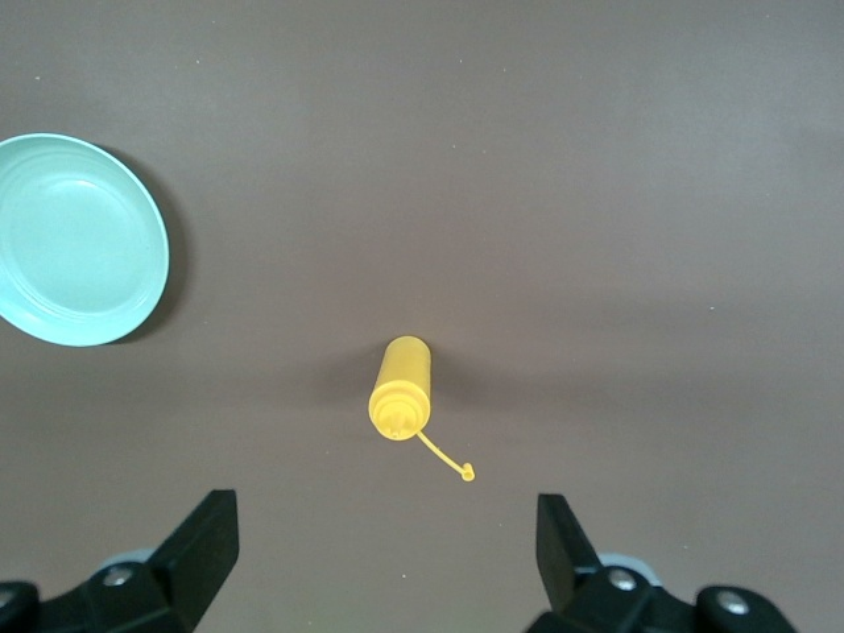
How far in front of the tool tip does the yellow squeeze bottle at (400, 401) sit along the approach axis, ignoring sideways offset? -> About 21.0 cm, forward only.
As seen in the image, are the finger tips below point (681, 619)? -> No.
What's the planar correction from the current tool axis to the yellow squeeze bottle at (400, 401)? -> You'd move 0.6 cm to the left and 2.5 cm down.
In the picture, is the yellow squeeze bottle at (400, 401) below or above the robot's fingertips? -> The yellow squeeze bottle at (400, 401) appears above the robot's fingertips in the picture.
